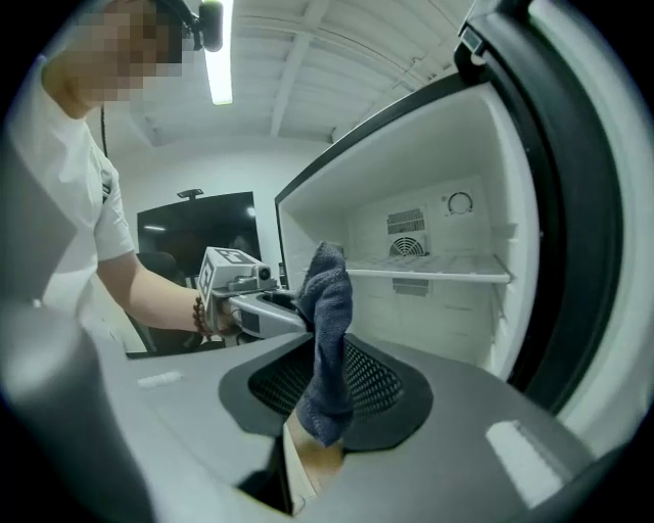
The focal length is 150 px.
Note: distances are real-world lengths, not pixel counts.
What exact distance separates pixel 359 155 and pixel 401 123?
0.211ft

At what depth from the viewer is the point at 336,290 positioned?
0.335 ft

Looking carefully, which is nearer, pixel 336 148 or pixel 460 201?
pixel 336 148

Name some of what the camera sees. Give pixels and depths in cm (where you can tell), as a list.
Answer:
- cloth (327,305): 10.2 cm
- round vent (407,244): 32.3 cm
- white shelf (430,270)

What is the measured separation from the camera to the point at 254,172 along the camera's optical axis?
1.677 metres

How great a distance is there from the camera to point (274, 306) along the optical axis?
0.486 feet

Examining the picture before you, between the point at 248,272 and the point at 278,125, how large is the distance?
7.638ft

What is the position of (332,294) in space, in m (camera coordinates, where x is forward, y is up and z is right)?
(0.103, -0.024, 0.001)

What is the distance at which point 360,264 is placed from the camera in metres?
0.311

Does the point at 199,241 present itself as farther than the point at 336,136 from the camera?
No

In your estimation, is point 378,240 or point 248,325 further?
point 378,240

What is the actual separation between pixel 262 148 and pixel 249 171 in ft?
1.282

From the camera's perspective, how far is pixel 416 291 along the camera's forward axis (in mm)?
334

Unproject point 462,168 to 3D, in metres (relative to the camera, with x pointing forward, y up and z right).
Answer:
(0.181, 0.146, 0.211)

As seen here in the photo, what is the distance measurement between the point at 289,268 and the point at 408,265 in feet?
0.807

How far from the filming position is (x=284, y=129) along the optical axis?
5.970ft

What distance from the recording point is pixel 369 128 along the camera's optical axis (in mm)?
134

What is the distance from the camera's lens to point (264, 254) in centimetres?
172.9
